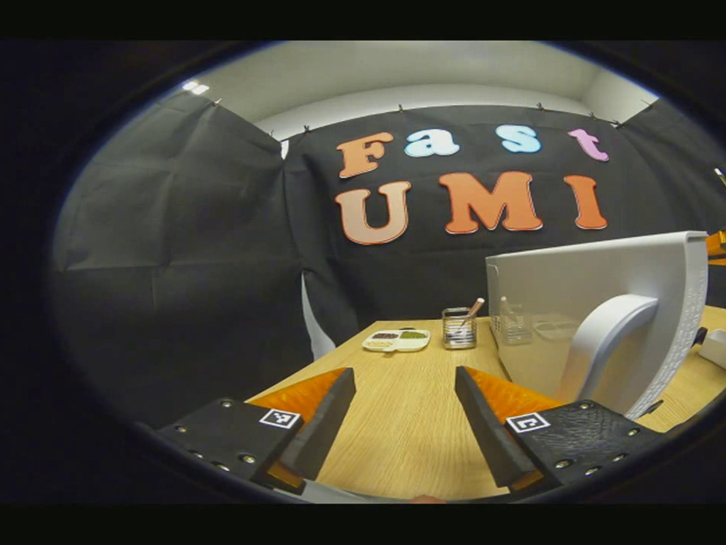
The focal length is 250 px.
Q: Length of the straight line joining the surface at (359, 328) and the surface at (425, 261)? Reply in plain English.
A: Between the surface at (359, 328) and the surface at (425, 261), the distance is 0.443m.
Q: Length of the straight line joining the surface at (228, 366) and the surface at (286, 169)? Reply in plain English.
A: Between the surface at (228, 366) and the surface at (286, 169), the distance is 1.062m.
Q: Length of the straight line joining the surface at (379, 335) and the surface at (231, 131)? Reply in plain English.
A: Between the surface at (379, 335) and the surface at (231, 131), the distance is 1.198m.
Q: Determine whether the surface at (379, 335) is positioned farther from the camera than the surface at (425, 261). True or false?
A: False.
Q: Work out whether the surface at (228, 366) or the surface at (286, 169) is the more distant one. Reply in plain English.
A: Of the two, the surface at (228, 366) and the surface at (286, 169), the farther is the surface at (286, 169).
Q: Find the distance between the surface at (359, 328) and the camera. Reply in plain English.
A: In camera coordinates, the surface at (359, 328) has a depth of 1.043m.
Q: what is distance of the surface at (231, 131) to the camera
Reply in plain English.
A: Relative to the camera, the surface at (231, 131) sits at a depth of 0.830m.
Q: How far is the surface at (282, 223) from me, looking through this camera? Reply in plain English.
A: In this image, the depth of the surface at (282, 223) is roughly 1.088m.
